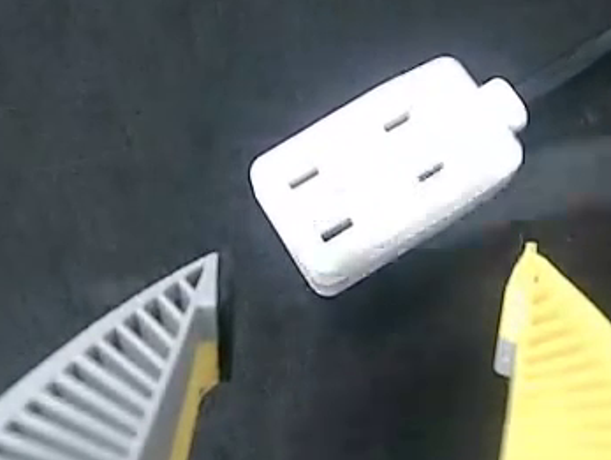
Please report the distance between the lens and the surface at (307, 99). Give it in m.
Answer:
About 0.179 metres.
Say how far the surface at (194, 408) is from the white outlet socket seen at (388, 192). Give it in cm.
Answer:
About 6.3 centimetres.
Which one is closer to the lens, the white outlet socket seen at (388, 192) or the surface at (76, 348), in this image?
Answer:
The surface at (76, 348).
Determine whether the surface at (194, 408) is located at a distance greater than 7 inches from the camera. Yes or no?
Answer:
No.
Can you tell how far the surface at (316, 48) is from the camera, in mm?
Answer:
About 181 millimetres.
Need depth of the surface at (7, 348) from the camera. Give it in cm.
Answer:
About 17.2 centimetres.
